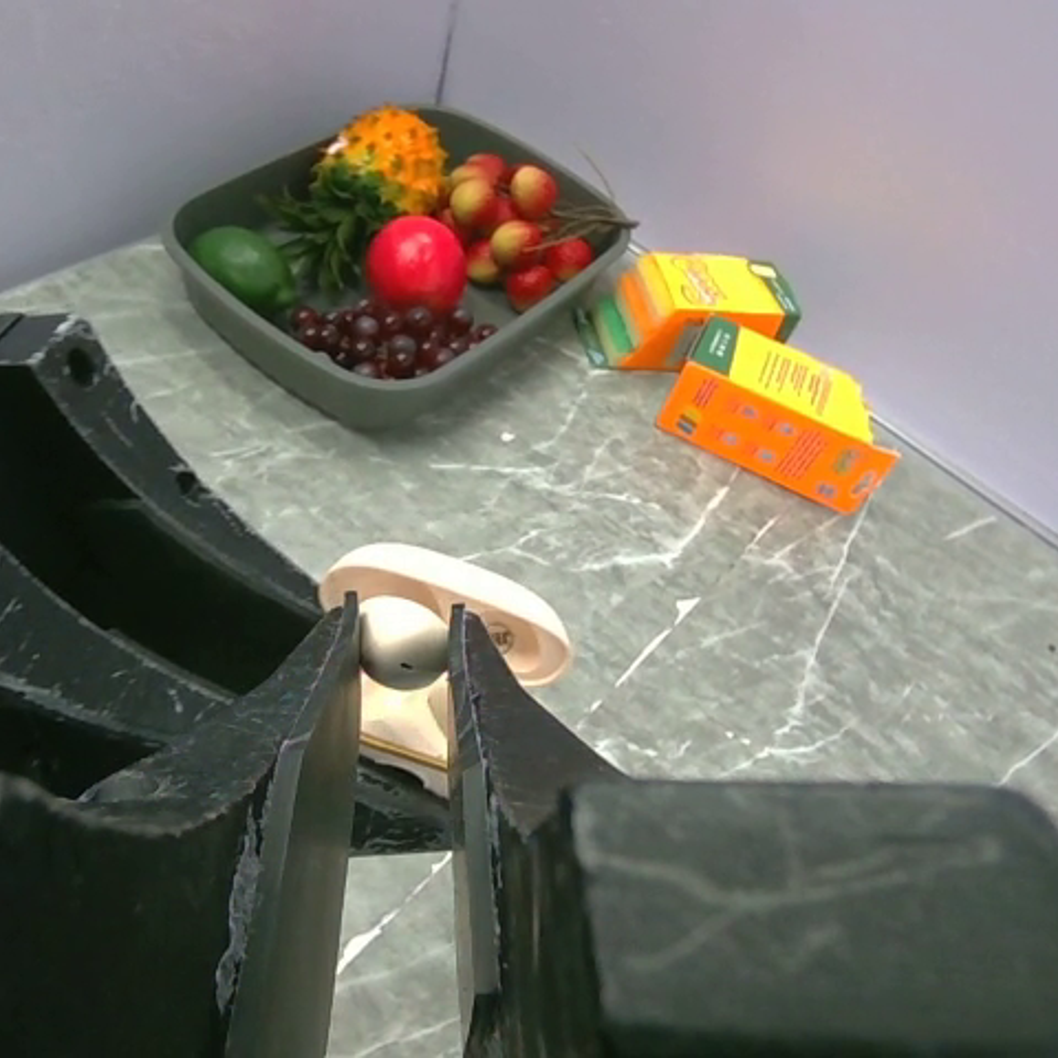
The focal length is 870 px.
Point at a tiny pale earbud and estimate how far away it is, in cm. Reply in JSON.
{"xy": [402, 633], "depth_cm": 14.5}
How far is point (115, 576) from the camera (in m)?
0.18
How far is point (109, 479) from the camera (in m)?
0.17
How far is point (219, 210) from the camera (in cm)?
66.4
